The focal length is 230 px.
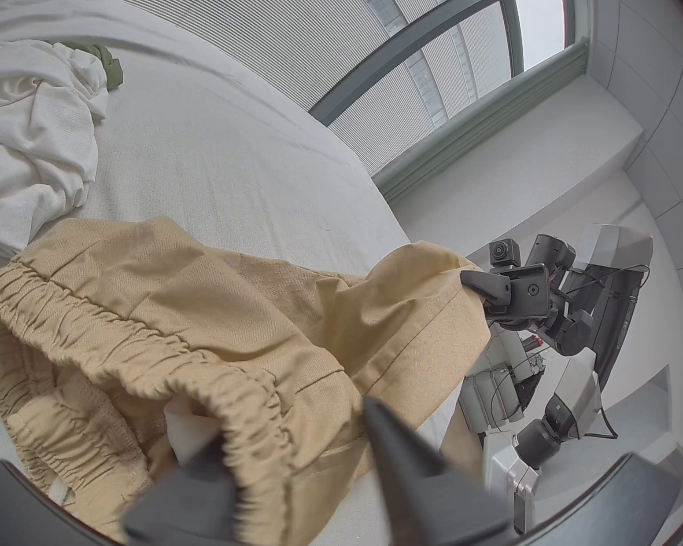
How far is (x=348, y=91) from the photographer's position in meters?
1.119

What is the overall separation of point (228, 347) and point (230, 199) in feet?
0.672

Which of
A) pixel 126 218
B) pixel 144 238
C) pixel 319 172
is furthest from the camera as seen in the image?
pixel 319 172

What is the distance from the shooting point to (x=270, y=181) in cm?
33.8

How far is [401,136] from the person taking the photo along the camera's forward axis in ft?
5.055

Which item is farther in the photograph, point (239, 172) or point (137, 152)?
point (239, 172)

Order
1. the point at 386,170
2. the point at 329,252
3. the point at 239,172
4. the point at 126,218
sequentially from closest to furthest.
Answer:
the point at 126,218 → the point at 239,172 → the point at 329,252 → the point at 386,170

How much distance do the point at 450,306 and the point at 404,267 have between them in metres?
0.053

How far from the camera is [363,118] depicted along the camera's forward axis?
51.62 inches

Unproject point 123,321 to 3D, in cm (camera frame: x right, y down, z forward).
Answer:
(-9.7, 2.1, 7.4)

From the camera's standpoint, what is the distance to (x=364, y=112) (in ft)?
4.205

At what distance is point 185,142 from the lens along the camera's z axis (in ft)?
0.726

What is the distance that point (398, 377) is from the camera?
0.135 m

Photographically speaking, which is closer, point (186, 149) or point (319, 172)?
point (186, 149)

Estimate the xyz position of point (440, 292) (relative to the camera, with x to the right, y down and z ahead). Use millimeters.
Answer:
(76, 14, 171)

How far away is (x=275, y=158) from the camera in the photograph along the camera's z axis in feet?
1.290

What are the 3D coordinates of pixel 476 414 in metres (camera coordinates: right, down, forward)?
(1.397, 1.384, 1.896)

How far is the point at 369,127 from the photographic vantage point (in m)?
1.396

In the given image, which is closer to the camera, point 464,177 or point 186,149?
point 186,149

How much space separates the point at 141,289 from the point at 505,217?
2.182m

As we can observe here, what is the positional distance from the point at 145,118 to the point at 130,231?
0.232m

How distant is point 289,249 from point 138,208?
17.9cm

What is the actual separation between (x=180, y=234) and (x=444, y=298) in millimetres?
180
